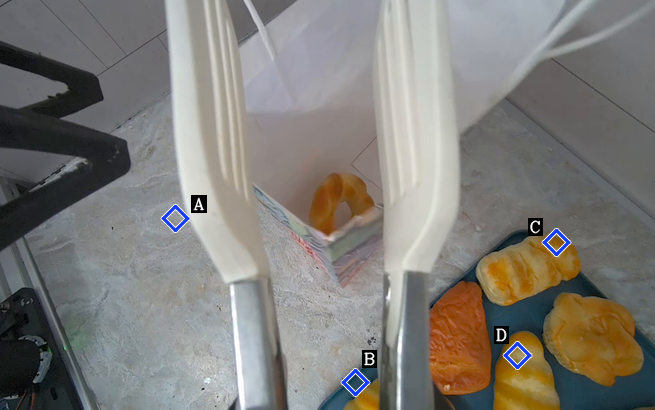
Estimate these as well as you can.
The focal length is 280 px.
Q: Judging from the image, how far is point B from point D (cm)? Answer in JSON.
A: {"result_cm": 18.9}
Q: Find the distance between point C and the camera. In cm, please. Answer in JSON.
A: {"result_cm": 33.4}
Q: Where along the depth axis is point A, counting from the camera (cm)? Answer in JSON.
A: {"result_cm": 44.2}
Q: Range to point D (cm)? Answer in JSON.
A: {"result_cm": 30.9}
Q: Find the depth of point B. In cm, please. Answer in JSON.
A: {"result_cm": 34.3}
